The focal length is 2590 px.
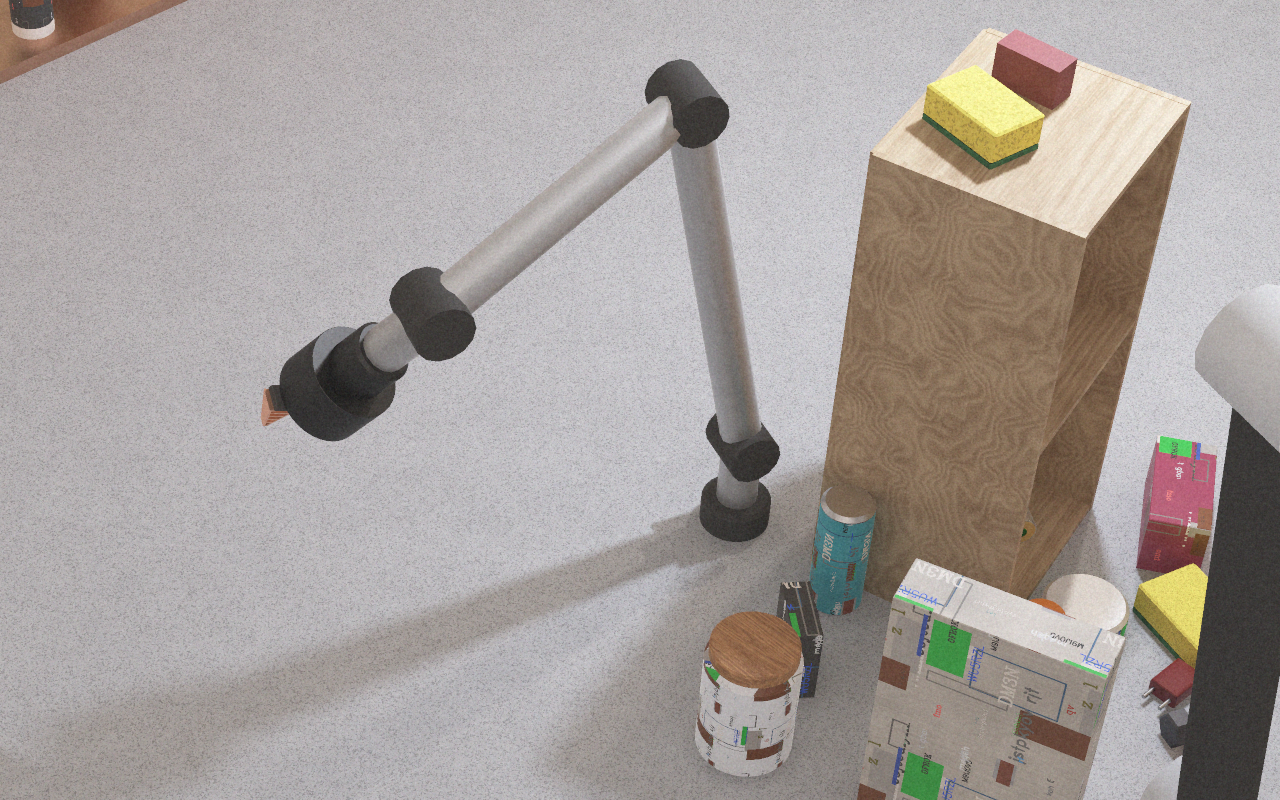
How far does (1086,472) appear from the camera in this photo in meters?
2.62

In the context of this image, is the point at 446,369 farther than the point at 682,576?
Yes

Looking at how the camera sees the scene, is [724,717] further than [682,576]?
No

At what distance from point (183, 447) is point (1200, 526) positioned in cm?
102.0

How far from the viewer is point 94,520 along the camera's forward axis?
2.55m

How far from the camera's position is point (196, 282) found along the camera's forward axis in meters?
2.83

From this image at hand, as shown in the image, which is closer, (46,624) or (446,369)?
(46,624)

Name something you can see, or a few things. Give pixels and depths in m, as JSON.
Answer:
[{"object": "sponge", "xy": [983, 117], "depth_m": 2.209}, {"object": "charger", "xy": [1172, 684], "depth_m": 2.448}]

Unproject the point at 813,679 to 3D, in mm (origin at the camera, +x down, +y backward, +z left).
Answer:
(260, -2415, -162)

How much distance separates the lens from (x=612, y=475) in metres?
2.64

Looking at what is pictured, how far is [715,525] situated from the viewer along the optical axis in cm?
256.9

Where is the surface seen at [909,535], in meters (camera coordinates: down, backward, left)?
(0.129, -2.464, -0.256)

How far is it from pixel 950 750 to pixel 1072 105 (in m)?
0.58

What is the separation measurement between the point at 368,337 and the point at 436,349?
0.07 metres

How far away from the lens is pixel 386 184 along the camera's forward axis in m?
2.98

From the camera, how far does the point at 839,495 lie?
2.45 m

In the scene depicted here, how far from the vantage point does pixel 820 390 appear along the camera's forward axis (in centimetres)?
275.7

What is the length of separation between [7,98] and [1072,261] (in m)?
1.44
